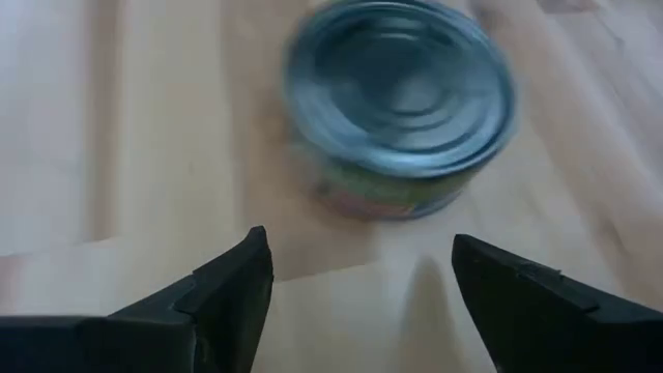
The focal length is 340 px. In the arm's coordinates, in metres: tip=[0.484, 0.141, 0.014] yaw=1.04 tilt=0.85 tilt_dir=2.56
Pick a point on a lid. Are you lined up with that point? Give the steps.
Lid: pixel (399, 88)
Going straight down, the gripper lands at: (363, 256)
Gap right in the image ~ 0.009 m
Gap up in the image ~ 0.048 m
Image right, in the arm's axes = (cos(yaw), sin(yaw)) = (cos(1.04), sin(1.04)) = (0.506, 0.862)
Image up, in the arm's axes = (-sin(yaw), cos(yaw)) = (-0.862, 0.506)
Move = gap right * image right + gap up * image up = 0.009 * (0.506, 0.862) + 0.048 * (-0.862, 0.506) = (-0.037, 0.032) m
New position = tip + move = (0.484, 0.141) + (-0.037, 0.032) = (0.447, 0.173) m
Length of the move = sqrt((-0.037)**2 + 0.032**2) = 0.049 m
Lined up (within 0.02 m)? 0.049 >= 0.02, so no
